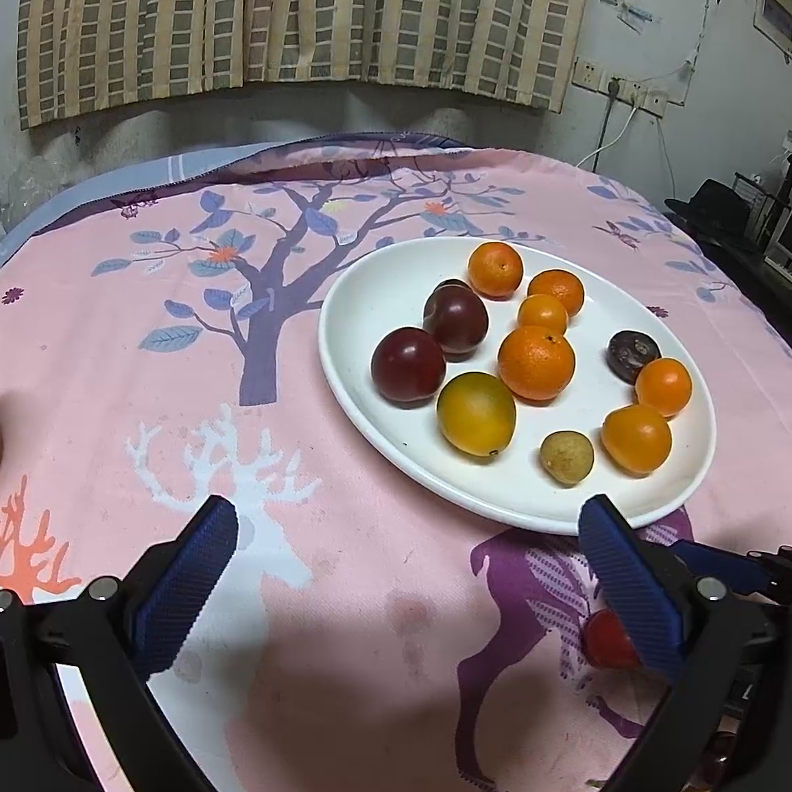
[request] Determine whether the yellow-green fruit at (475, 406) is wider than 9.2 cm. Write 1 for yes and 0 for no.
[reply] 0
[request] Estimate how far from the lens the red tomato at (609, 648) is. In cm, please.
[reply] 13.4 cm
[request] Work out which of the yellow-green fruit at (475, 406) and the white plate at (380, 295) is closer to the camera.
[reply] The yellow-green fruit
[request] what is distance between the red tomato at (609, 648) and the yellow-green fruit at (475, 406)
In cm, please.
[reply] 12.4 cm
